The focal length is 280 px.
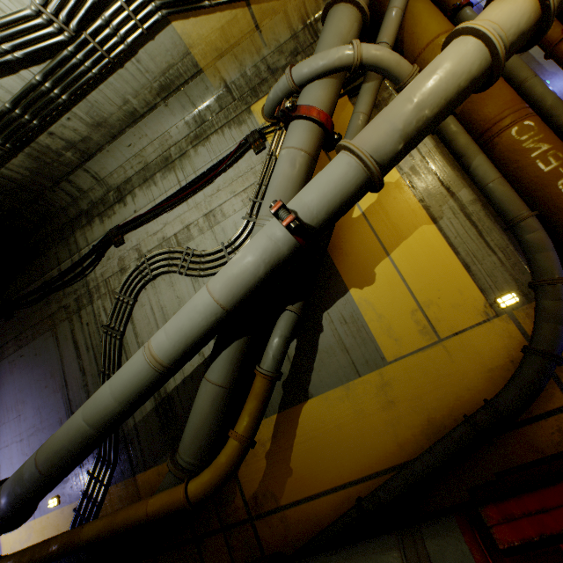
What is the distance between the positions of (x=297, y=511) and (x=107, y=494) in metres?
3.08

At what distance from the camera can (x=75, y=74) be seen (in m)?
3.80

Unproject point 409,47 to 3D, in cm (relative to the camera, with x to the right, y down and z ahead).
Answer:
(174, -318, 382)

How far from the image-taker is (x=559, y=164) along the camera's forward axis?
299cm

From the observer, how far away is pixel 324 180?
2.77 metres

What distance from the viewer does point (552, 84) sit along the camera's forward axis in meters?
3.76

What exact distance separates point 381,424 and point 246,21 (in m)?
5.89

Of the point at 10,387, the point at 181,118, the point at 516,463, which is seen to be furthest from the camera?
the point at 10,387

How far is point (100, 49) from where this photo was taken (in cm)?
367

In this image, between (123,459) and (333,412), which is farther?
(123,459)

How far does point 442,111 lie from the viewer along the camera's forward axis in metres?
2.65

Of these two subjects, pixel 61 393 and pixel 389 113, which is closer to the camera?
pixel 389 113

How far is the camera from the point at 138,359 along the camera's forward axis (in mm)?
3131

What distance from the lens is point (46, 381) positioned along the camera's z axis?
5160 mm

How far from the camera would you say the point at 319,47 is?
3602mm

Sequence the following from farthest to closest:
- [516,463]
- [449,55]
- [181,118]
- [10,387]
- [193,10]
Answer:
[10,387]
[181,118]
[193,10]
[516,463]
[449,55]

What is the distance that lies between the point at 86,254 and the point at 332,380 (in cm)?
486

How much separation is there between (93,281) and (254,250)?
393cm

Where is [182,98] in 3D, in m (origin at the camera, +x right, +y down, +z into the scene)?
(-1.68, -3.11, 4.77)

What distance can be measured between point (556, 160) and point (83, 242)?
7190 millimetres

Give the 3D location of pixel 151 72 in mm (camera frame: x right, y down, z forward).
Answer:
(-1964, -3163, 4262)

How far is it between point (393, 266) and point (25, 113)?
5.53 meters

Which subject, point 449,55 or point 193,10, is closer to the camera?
point 449,55
